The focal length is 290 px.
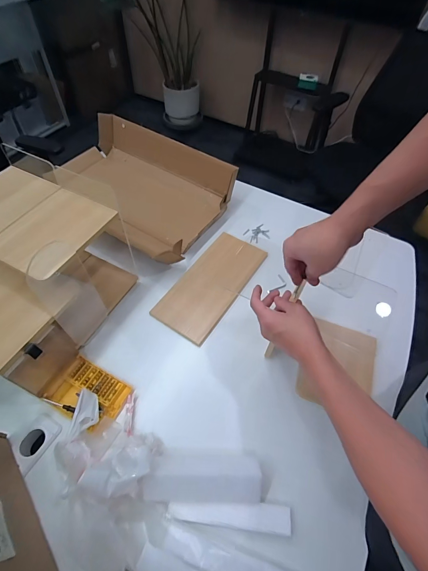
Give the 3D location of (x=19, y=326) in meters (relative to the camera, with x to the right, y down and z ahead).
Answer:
(-0.349, 0.073, 0.520)

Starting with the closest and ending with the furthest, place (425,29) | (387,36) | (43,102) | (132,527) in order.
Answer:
(132,527) → (425,29) → (387,36) → (43,102)

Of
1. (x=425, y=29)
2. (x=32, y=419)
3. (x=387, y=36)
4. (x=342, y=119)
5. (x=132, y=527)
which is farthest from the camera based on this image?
(x=342, y=119)

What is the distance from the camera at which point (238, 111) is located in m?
2.358

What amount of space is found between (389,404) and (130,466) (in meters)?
0.531

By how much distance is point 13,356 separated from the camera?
49.2cm

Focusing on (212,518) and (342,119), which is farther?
(342,119)

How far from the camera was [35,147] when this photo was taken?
55.31 inches

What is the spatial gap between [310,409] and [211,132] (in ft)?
8.049

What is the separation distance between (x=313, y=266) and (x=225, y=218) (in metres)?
0.572

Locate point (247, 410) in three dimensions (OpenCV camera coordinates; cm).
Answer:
(7.4, 27.5, 64.5)

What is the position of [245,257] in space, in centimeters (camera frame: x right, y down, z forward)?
(8.8, -7.9, 83.5)

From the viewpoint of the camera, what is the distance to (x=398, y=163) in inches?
12.07

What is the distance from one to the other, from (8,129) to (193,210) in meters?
2.003

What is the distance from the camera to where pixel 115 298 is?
0.690 meters

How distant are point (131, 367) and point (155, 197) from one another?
611 mm

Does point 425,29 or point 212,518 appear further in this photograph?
point 425,29

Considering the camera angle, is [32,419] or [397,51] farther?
[397,51]

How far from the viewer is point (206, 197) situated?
96.0cm

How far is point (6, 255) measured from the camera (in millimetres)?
508

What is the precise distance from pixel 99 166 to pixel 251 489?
3.530ft

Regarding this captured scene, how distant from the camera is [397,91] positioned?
1.468m

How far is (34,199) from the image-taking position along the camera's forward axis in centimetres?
59.3
